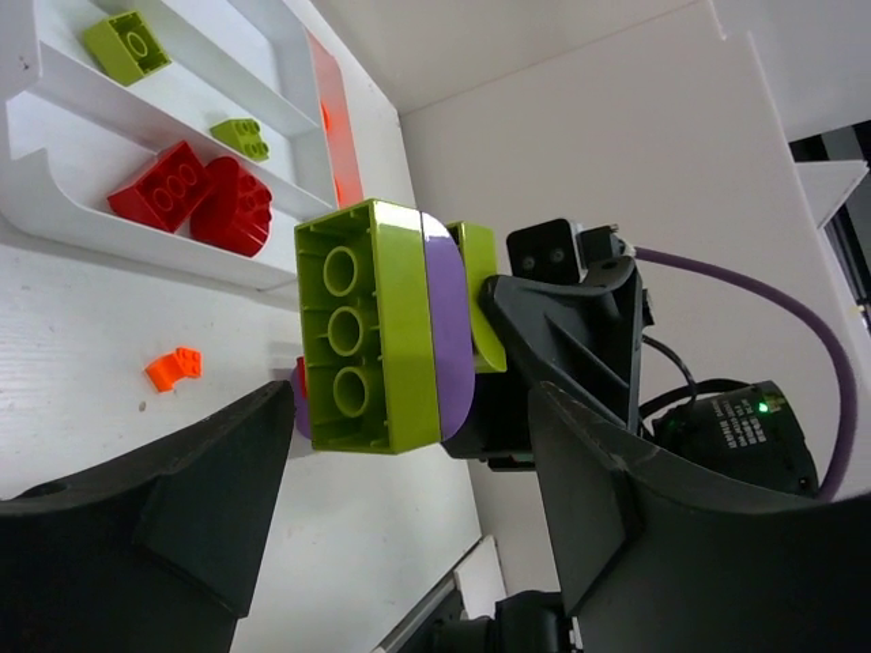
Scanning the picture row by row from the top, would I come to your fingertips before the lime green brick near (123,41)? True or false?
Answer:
false
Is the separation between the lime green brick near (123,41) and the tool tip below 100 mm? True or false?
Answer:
false
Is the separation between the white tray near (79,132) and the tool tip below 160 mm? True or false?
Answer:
false
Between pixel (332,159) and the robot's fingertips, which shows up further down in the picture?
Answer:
the robot's fingertips
